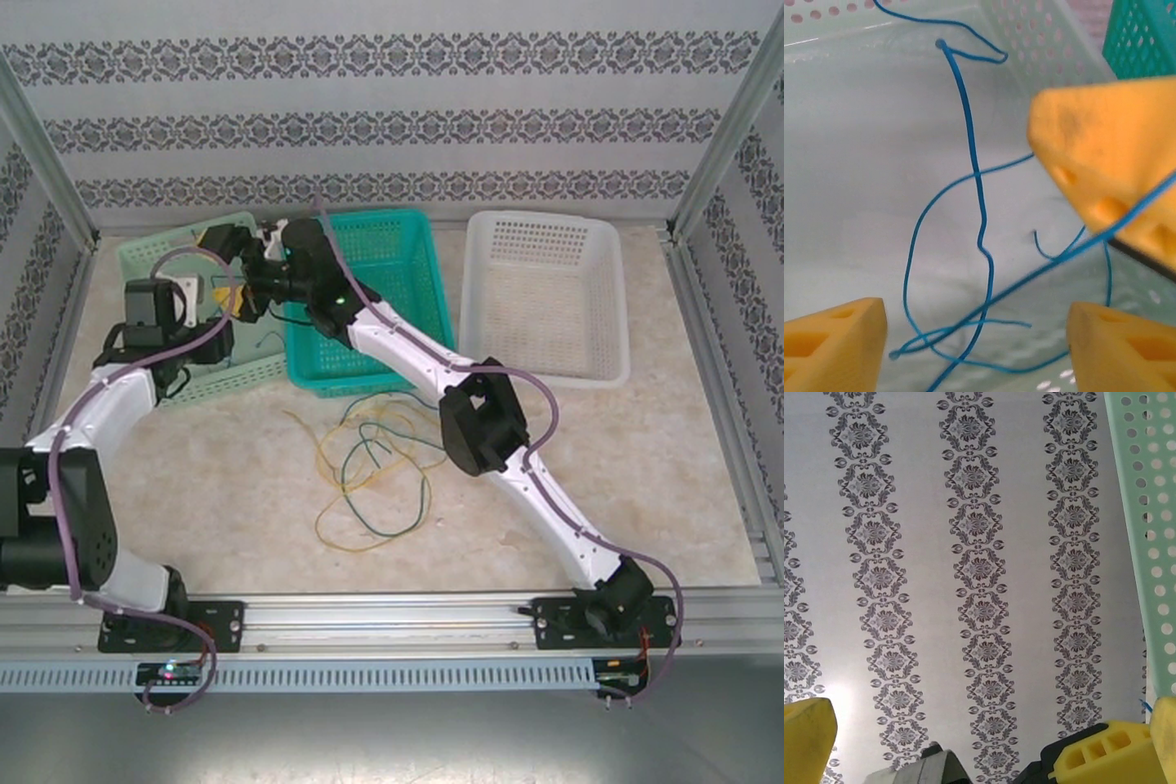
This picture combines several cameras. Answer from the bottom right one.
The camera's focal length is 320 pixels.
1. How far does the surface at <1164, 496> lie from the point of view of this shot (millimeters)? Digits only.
252
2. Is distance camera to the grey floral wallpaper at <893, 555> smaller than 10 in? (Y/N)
N
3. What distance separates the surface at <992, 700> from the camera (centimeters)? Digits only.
47.5
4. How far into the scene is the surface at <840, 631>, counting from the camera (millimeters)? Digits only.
447
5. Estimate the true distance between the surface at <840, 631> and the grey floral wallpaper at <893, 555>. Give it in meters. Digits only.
0.130
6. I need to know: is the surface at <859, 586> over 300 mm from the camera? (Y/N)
Y
